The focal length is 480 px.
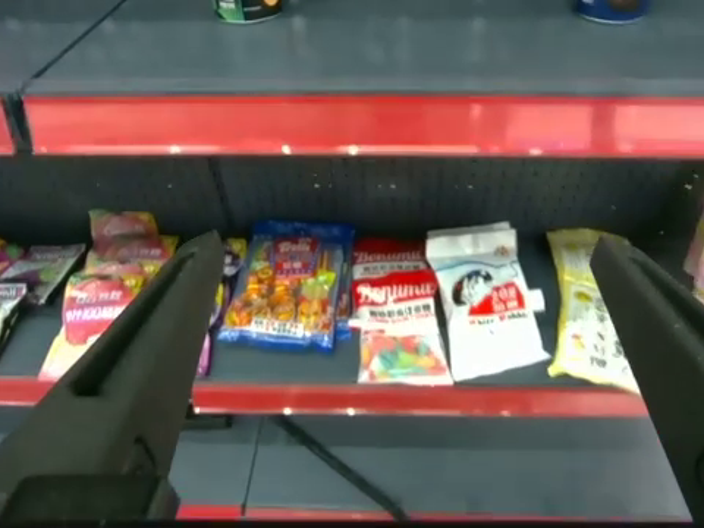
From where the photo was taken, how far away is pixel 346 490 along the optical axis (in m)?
0.919

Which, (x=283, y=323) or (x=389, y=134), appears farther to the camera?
(x=283, y=323)

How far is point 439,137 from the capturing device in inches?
13.18

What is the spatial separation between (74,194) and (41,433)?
0.854 meters

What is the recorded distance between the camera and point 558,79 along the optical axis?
331mm

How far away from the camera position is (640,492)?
0.888m

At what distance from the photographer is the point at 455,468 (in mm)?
938

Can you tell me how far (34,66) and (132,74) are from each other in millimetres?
89

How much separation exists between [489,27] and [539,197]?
398 millimetres

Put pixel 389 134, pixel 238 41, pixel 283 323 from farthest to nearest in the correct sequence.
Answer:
pixel 283 323 → pixel 238 41 → pixel 389 134

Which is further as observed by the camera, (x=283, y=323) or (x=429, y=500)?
(x=429, y=500)

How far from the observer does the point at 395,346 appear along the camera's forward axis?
0.649m

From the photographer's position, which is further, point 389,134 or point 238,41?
point 238,41

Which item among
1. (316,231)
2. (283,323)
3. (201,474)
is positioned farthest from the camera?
(201,474)

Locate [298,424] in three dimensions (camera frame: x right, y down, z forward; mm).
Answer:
(-111, 337, 998)

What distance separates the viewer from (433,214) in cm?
78.7

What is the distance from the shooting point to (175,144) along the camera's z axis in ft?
1.155

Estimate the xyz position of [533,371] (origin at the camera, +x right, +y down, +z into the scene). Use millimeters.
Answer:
(244, 146, 630)

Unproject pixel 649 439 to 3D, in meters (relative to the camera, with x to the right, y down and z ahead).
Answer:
(0.610, 0.360, 0.943)

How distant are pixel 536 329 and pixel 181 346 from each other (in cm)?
62.5

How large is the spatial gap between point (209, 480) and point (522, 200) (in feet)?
2.579

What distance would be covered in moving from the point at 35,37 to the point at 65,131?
0.493 feet

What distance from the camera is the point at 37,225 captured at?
2.825 ft
